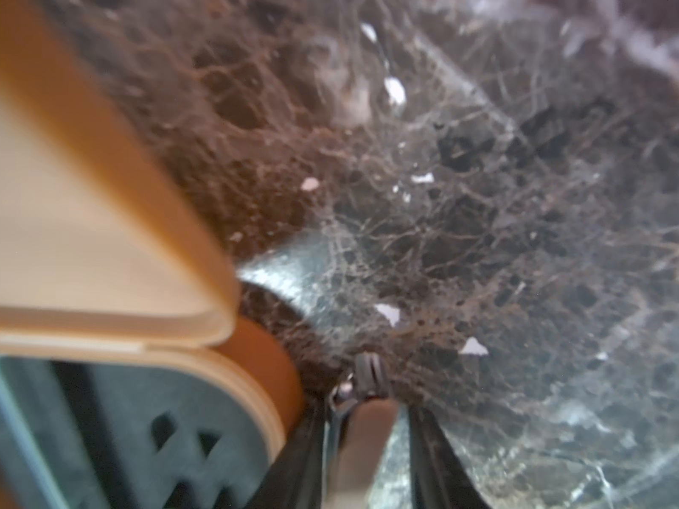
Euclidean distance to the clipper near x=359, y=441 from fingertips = 0.5 in.
